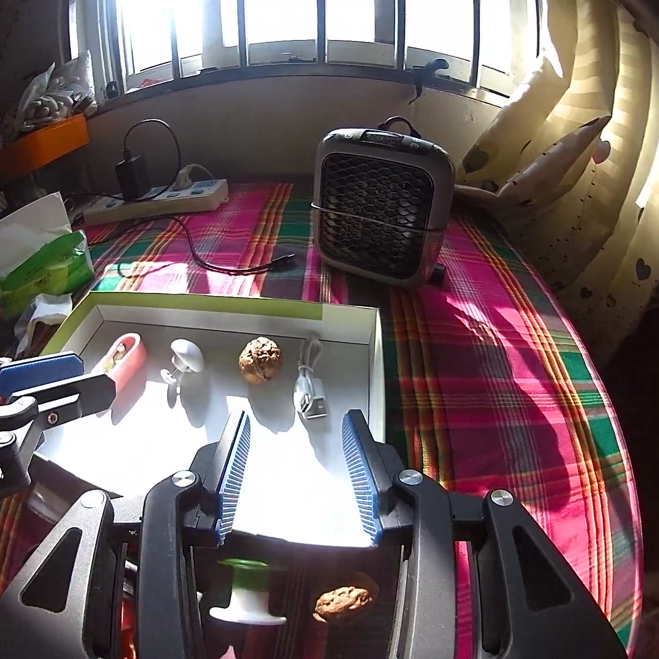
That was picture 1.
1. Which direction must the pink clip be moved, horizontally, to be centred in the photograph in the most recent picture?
right
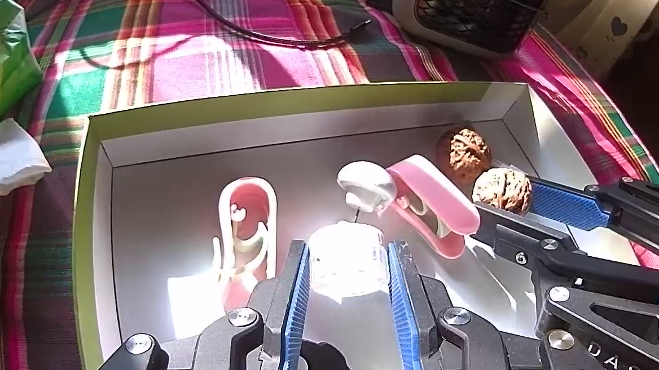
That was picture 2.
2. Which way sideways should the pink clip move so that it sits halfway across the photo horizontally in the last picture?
left
